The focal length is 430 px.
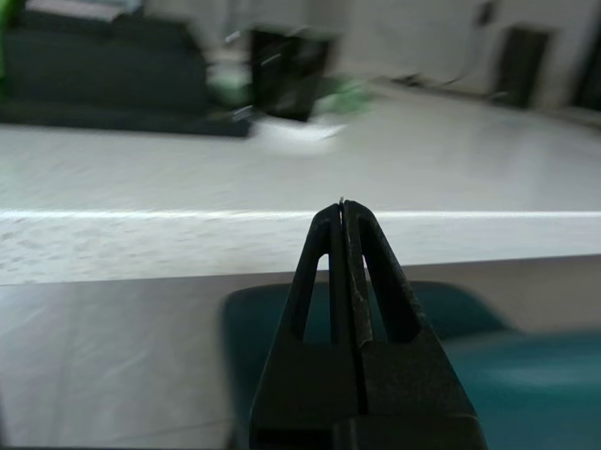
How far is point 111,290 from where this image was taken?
1.532m

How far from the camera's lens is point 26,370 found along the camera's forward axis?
3.807 ft

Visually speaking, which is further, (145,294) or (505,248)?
(145,294)

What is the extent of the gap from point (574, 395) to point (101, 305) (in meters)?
1.531

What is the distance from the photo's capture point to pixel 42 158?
0.242 m

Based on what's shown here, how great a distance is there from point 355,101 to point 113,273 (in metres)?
0.434

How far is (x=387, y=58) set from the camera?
206.2cm

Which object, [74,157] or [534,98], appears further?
[534,98]

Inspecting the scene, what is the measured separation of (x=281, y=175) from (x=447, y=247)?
4.61 inches

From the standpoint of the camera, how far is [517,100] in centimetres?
125.1

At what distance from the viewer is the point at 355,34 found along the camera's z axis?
1998 millimetres

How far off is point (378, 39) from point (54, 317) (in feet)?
5.789

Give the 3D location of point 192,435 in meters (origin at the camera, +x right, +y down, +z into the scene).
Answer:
(-0.269, 0.525, 1.059)

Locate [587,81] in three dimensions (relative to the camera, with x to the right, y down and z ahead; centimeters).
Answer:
(68.4, -34.2, 100.1)

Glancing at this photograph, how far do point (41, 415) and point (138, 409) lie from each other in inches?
8.78

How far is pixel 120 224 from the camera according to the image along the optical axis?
0.656 ft

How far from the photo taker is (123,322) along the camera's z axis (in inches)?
55.27

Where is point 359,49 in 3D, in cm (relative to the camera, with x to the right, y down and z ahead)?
(27.9, -82.8, 201.0)

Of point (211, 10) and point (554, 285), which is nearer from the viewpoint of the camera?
point (554, 285)

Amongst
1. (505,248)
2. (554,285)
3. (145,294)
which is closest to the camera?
(505,248)

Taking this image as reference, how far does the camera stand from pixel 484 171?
37.4 centimetres

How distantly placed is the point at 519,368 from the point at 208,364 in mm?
1229

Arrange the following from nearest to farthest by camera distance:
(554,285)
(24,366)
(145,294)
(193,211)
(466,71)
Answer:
(193,211)
(554,285)
(24,366)
(145,294)
(466,71)
